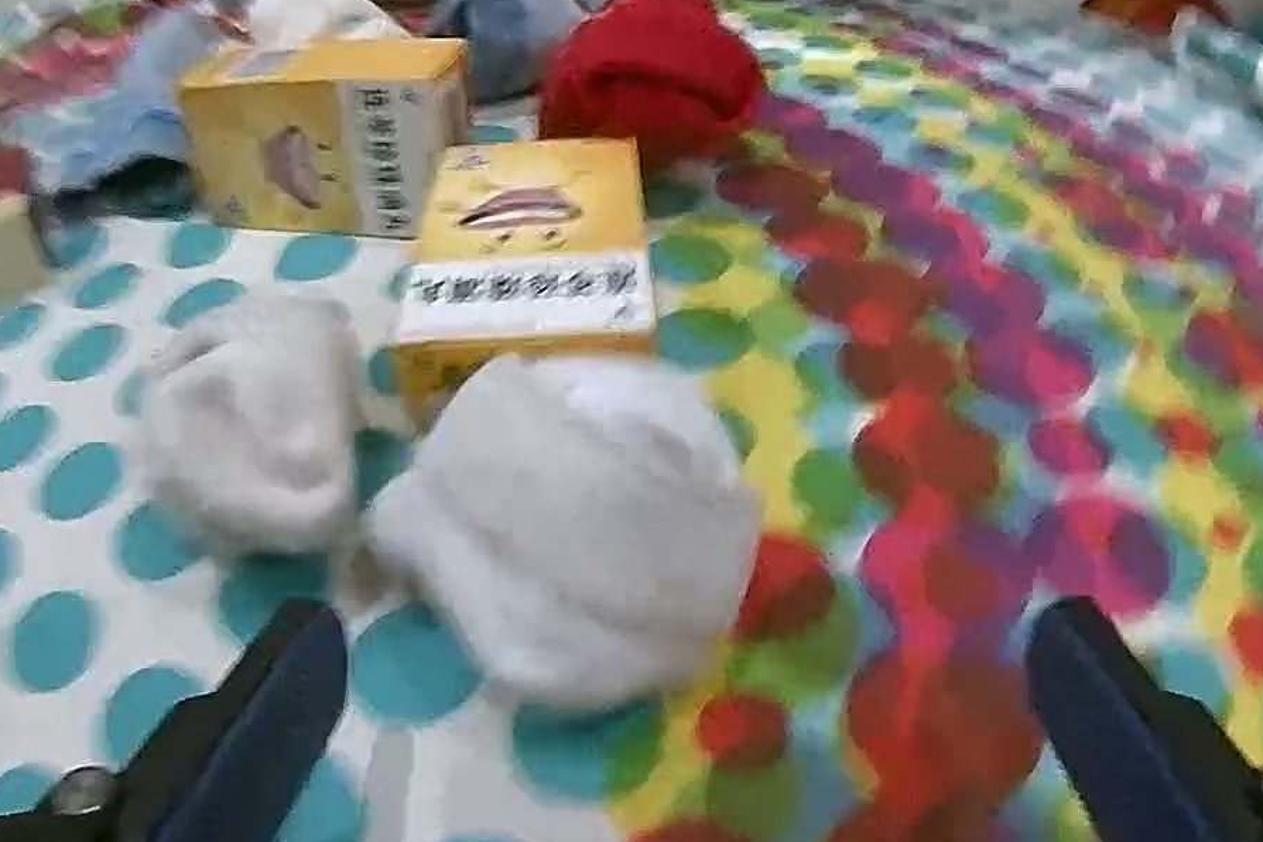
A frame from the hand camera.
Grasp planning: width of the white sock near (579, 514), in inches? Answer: About 2.0 in.
